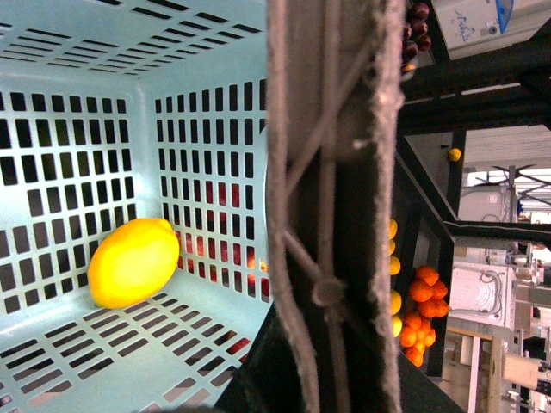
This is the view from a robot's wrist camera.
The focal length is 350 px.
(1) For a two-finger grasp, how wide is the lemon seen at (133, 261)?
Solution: 83 mm
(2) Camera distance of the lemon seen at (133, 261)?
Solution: 293 mm
